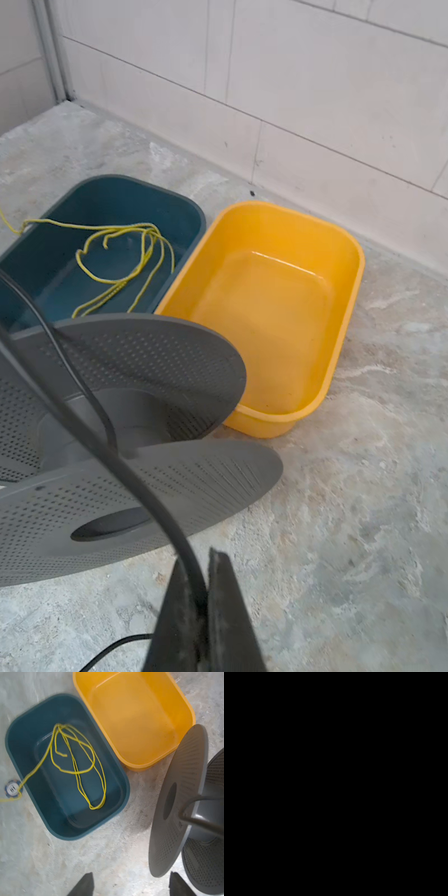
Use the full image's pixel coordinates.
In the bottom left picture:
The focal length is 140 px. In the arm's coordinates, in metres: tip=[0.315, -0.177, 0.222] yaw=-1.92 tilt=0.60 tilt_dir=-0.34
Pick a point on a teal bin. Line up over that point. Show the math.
Teal bin: pixel (23, 729)
Where the gripper would land: (130, 838)
Offset right in the image ≈ -0.211 m
Offset up in the image ≈ 0.206 m
Image right, in the arm's axes = (cos(yaw), sin(yaw)) = (cos(-1.92), sin(-1.92)) = (-0.342, -0.940)
Image up, in the arm's axes = (-sin(yaw), cos(yaw)) = (0.940, -0.342)
Move = offset right × image right + offset up × image up = -0.211 × (-0.342, -0.940) + 0.206 × (0.940, -0.342) = (0.266, 0.128) m
Target = tip + move = (0.315, -0.177) + (0.266, 0.128) = (0.581, -0.049) m
Distance to move = √(0.266² + 0.128²) = 0.295 m
Lined up to begin with (within 0.02 m)? 0.295 ≥ 0.02, so no
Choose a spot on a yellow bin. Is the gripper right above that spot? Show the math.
Yellow bin: pixel (133, 718)
Where the gripper would land: (130, 838)
Offset right in the image ≈ 0.009 m
Offset up in the image ≈ 0.254 m
Image right, in the arm's axes = (cos(yaw), sin(yaw)) = (cos(-1.92), sin(-1.92)) = (-0.342, -0.940)
Image up, in the arm's axes = (-sin(yaw), cos(yaw)) = (0.940, -0.342)
Move = offset right × image right + offset up × image up = 0.009 × (-0.342, -0.940) + 0.254 × (0.940, -0.342) = (0.236, -0.095) m
Target = tip + move = (0.315, -0.177) + (0.236, -0.095) = (0.551, -0.272) m
Distance to move = √(0.236² + (-0.095)²) = 0.254 m
Lined up (within 0.02 m)? 0.254 ≥ 0.02, so no
